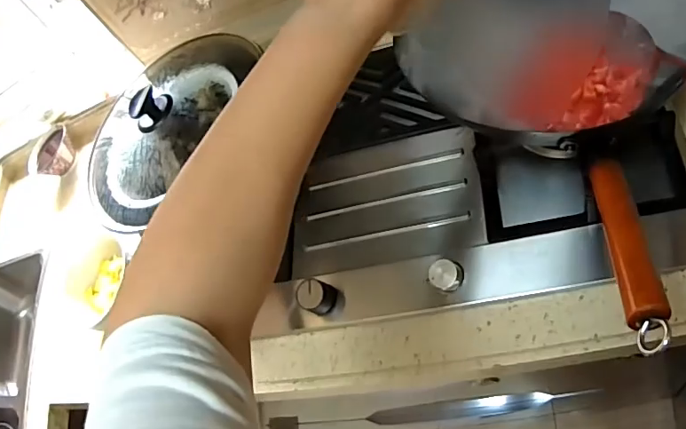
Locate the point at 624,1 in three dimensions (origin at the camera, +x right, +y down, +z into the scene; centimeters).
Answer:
(26.2, -21.5, 45.3)

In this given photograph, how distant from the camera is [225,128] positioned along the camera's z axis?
0.299 metres

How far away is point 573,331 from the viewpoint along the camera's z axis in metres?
0.533

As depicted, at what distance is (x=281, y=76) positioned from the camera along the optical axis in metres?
0.305

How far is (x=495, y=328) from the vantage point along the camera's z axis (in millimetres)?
569

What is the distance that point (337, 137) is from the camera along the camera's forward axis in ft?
2.594

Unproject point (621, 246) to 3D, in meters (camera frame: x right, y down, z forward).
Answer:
(0.190, 0.020, 0.340)

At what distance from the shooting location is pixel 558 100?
1.773 feet

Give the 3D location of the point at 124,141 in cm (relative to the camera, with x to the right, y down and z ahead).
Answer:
(-30.6, -10.4, 71.2)

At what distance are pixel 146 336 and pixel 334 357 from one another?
0.413 m

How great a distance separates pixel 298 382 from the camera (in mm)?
638

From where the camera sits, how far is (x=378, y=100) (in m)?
0.784

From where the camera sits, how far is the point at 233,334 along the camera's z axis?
0.282 metres
